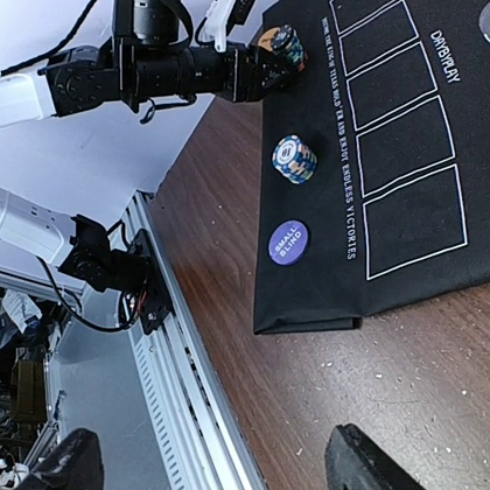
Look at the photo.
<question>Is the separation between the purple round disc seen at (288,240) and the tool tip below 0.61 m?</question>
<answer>Yep</answer>
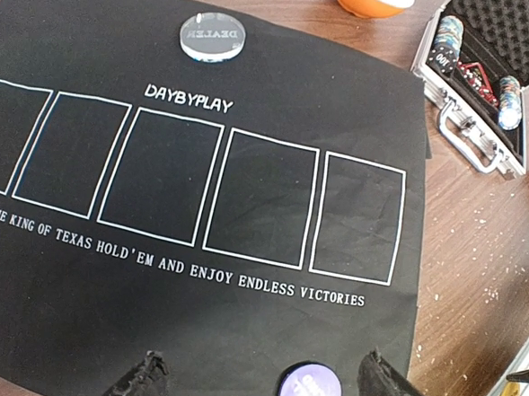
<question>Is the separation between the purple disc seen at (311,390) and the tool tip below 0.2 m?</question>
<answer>Yep</answer>
